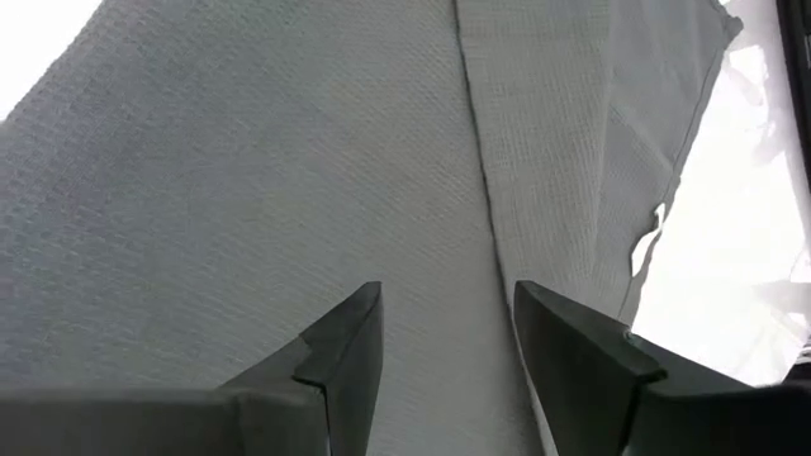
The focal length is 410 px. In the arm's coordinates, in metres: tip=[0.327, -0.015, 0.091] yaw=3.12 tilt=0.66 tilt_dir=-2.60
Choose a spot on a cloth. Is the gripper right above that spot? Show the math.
Cloth: at (269, 152)
Going straight down, the gripper lands at: (318, 271)
Gap right in the image ≈ -0.021 m
Gap up in the image ≈ 0.054 m
Image right, in the arm's axes = (cos(yaw), sin(yaw)) = (cos(3.12), sin(3.12)) = (-1.000, 0.022)
Image up, in the arm's axes = (-sin(yaw), cos(yaw)) = (-0.022, -1.000)
Move = gap right × image right + gap up × image up = -0.021 × (-1.000, 0.022) + 0.054 × (-0.022, -1.000) = (0.020, -0.054) m
New position = tip + move = (0.327, -0.015) + (0.020, -0.054) = (0.347, -0.069) m
Length of the move = √(0.020² + (-0.054)²) = 0.058 m
Lined up (within 0.02 m)? 0.058 ≥ 0.02, so no
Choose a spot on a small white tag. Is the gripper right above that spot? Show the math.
Small white tag: at (643, 246)
Going straight down, the gripper lands at: (318, 271)
Gap right in the image ≈ 0.251 m
Gap up in the image ≈ 0.004 m
Image right, in the arm's axes = (cos(yaw), sin(yaw)) = (cos(3.12), sin(3.12)) = (-1.000, 0.022)
Image up, in the arm's axes = (-sin(yaw), cos(yaw)) = (-0.022, -1.000)
Move = gap right × image right + gap up × image up = 0.251 × (-1.000, 0.022) + 0.004 × (-0.022, -1.000) = (-0.251, 0.002) m
New position = tip + move = (0.327, -0.015) + (-0.251, 0.002) = (0.076, -0.013) m
Length of the move = √((-0.251)² + 0.002²) = 0.251 m
Lined up (within 0.02 m)? 0.251 ≥ 0.02, so no
